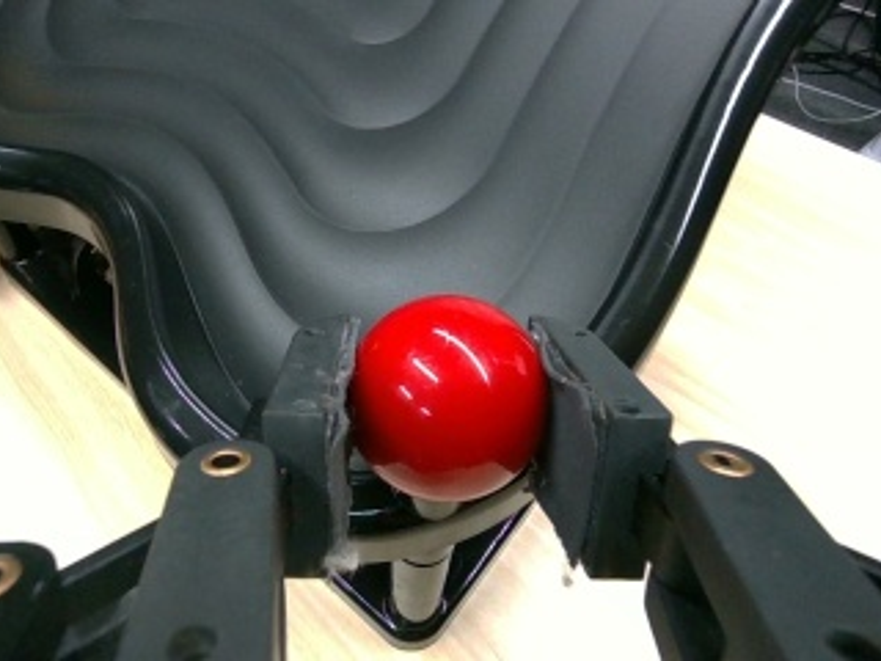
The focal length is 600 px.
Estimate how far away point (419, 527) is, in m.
0.107
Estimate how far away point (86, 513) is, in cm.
22.4
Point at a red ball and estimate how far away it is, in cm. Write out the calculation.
Location: (447, 378)
Endpoints: (448, 296), (448, 499)
Apparent span = 499 - 296 = 203 px
True span: about 3.2 cm
Depth = focal length * true span / apparent span = 600 * 3.2 / 203 = 9.5 cm
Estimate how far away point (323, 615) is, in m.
0.202
